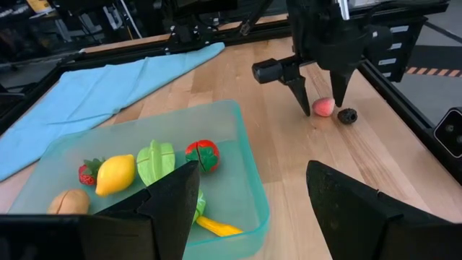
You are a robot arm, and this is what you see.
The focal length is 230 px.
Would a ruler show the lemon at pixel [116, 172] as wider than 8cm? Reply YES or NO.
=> NO.
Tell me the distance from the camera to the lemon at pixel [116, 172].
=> About 28.8cm from the camera.
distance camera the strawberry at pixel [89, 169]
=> 30.9cm from the camera.
